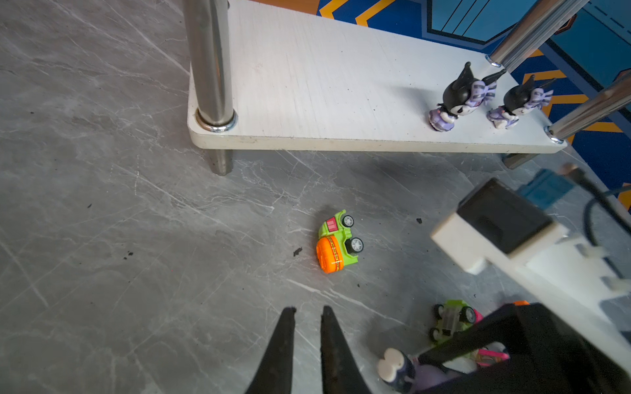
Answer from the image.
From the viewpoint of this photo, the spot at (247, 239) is 8.0 inches away.
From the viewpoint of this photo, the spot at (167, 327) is 6.3 inches away.
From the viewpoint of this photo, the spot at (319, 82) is 9.1 inches away.
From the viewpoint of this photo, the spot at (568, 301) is 4.1 inches away.
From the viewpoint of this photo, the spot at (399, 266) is 9.2 inches away.
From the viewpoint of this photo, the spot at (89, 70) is 9.4 inches away.
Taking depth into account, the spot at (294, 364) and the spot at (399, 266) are 5.3 inches apart.
